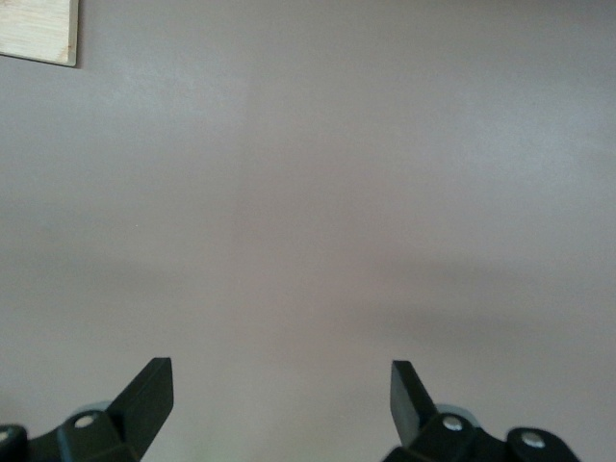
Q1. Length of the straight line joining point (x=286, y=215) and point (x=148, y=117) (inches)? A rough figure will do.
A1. 9 inches

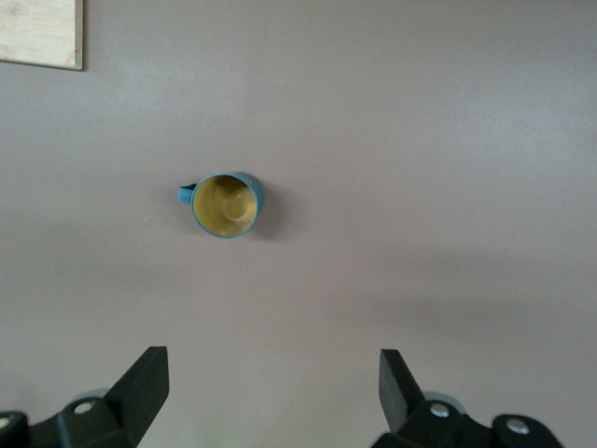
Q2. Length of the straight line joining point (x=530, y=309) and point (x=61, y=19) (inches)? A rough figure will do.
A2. 31 inches

